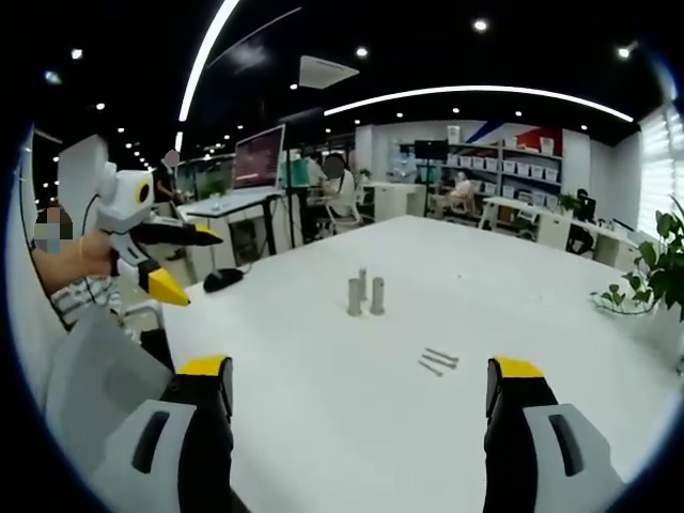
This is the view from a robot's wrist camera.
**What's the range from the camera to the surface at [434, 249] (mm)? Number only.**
701

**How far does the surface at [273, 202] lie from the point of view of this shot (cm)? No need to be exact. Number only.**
204

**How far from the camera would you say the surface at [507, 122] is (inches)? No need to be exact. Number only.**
147

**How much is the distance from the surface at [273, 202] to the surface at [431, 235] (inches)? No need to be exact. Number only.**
66

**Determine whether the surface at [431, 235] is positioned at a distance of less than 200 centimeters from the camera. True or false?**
True.

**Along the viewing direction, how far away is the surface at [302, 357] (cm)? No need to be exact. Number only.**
29

